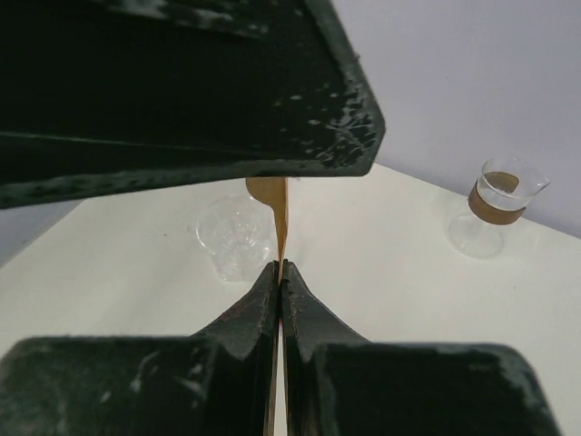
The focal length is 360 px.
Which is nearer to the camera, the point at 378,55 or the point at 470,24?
the point at 470,24

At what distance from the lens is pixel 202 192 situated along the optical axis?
643 millimetres

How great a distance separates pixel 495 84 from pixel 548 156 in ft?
0.428

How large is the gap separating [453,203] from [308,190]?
0.247m

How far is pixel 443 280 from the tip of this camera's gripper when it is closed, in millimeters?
434

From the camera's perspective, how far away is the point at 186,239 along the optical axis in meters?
0.581

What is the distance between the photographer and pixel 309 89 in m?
0.060

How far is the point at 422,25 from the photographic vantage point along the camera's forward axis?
0.464 m

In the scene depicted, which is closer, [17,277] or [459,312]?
[459,312]

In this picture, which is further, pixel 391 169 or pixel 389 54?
pixel 391 169

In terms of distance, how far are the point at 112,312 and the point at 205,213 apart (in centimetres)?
20.9

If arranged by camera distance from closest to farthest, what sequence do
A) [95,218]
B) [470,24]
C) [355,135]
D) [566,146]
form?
[355,135], [470,24], [566,146], [95,218]

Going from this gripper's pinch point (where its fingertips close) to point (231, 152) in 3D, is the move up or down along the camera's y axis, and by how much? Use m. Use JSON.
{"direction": "up", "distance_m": 0.032}

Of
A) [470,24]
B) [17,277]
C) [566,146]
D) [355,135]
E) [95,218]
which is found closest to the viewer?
[355,135]

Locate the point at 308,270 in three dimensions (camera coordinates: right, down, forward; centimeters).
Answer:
(2.7, 7.4, 53.6)

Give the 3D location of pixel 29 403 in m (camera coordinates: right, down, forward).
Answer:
(-0.022, 0.015, 0.030)

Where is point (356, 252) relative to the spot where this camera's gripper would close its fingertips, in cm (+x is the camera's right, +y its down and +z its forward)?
(10.5, 2.9, 40.0)

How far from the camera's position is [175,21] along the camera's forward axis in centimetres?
4.5

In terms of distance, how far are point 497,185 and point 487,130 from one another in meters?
0.087

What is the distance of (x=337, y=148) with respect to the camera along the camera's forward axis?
69 mm

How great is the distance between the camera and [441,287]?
0.507 metres

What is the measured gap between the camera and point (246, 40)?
5.0 centimetres

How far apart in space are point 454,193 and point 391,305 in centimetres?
24.7

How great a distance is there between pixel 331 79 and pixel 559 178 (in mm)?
585

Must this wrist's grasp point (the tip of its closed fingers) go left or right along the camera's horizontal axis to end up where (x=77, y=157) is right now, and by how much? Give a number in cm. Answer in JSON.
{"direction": "left", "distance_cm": 2.5}

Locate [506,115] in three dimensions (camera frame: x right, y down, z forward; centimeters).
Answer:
(29.7, -14.5, 48.5)

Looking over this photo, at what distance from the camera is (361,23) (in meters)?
0.504
